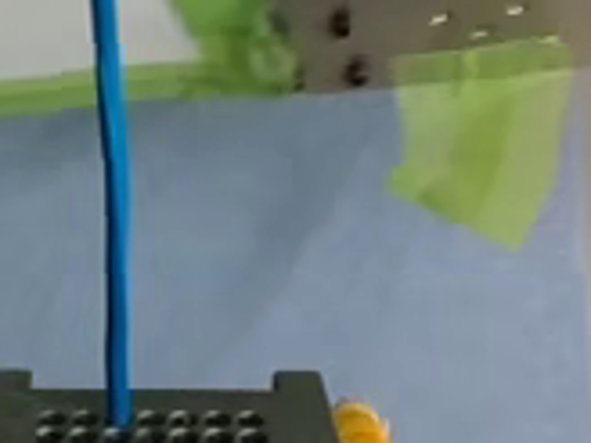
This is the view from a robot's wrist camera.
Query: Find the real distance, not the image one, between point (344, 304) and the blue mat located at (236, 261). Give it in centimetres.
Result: 7.4 cm
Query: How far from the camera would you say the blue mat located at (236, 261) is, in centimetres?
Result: 69.5 cm
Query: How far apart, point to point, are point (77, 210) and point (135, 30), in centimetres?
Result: 20.4 cm
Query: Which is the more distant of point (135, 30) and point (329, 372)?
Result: point (329, 372)
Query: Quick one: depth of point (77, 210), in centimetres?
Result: 68.6 cm
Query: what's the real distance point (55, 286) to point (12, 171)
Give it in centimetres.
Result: 8.6 cm
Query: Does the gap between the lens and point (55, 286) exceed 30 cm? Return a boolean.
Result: true
